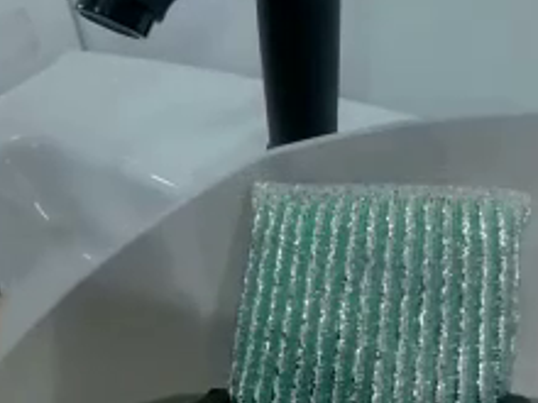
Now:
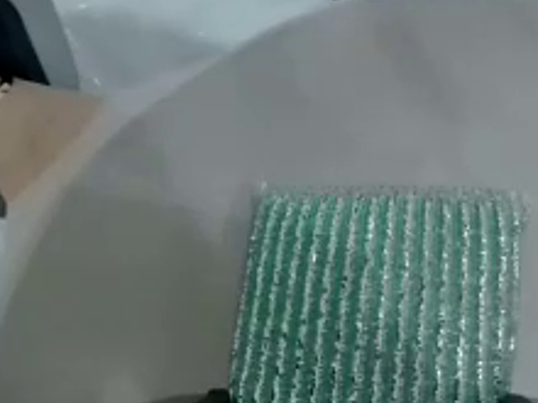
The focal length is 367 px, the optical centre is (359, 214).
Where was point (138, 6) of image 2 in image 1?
[81, 136]
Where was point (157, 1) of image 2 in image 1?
[100, 130]
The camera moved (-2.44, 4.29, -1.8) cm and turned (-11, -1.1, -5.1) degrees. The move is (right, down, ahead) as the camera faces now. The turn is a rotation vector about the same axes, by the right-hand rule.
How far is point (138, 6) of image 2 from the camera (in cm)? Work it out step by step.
In image 1: (81, 136)
Lens distortion: too large to triangulate
Depth ≈ 24.6 cm
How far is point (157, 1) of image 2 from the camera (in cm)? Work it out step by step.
In image 1: (100, 130)
Lens distortion: too large to triangulate
Depth ≈ 24.9 cm
